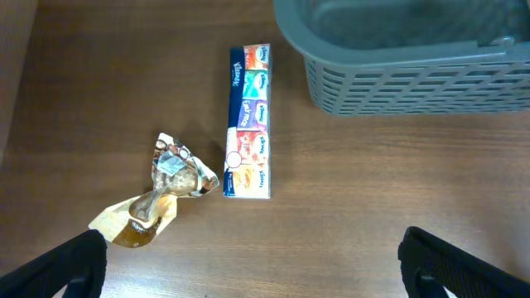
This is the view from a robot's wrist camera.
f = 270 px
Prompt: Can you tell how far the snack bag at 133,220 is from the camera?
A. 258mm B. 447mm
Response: B.

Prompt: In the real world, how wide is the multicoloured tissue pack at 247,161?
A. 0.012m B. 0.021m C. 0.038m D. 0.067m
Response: D.

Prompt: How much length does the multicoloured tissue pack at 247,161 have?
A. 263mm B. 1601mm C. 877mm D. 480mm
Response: A.

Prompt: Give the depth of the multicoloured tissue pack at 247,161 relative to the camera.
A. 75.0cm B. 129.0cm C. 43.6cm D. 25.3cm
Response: C.

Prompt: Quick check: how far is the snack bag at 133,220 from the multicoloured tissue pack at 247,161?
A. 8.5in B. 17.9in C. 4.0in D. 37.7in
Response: A.

